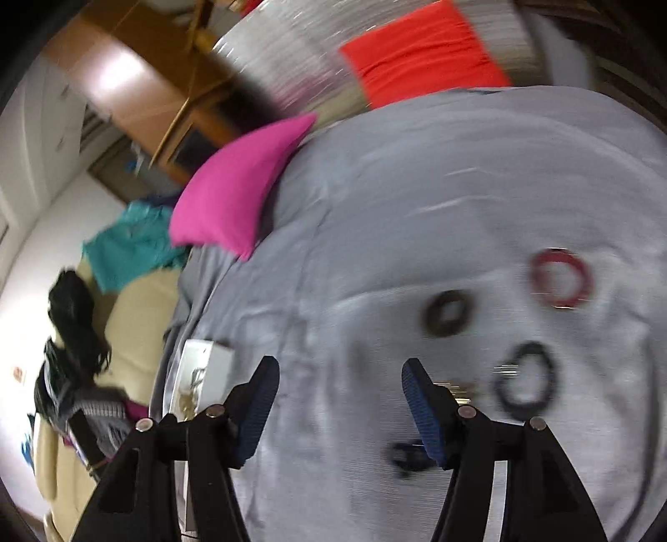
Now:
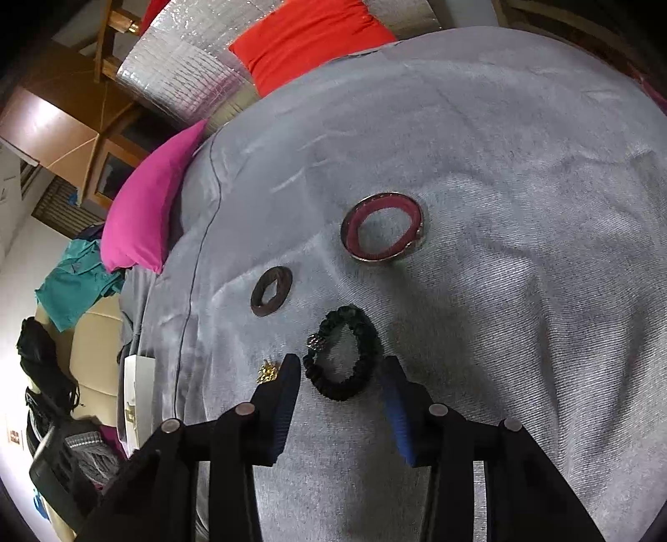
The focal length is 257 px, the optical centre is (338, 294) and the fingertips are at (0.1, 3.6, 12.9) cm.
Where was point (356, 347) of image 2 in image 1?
[539, 377]
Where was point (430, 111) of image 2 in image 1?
[577, 178]
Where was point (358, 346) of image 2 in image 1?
[545, 376]
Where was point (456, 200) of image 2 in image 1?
[609, 269]
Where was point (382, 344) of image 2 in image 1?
[567, 377]
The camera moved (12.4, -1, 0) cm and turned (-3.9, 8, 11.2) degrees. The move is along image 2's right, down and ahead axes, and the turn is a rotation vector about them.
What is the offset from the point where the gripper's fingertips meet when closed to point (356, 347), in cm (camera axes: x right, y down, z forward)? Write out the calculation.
Match in image 1: (539, 377)
Lens distortion: too large to triangulate
Depth ~ 15.9 cm
Right of the camera = (x - centre x) * depth / focal length = (356 - 338) * 15.9 / 257 = 1.1 cm
Down from the camera = (y - centre y) * depth / focal length = (347 - 294) * 15.9 / 257 = 3.3 cm
Offset = (right, down, depth) - fingertips = (1.1, 3.3, 15.9) - (0.1, 3.6, 12.9) = (1.0, -0.3, 3.0) cm
Would the fingertips close on that exact spot? no
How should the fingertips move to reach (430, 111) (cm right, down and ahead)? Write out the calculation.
Match in image 1: (577, 178)
Lens distortion: too large to triangulate
Depth ~ 19.5 cm
Right of the camera ~ 9.2 cm
Down from the camera ~ -18.2 cm
Offset = (right, down, depth) - fingertips = (9.2, -18.2, 19.5) - (0.1, 3.6, 12.9) = (9.1, -21.8, 6.6) cm
Would the fingertips close on that exact spot? no
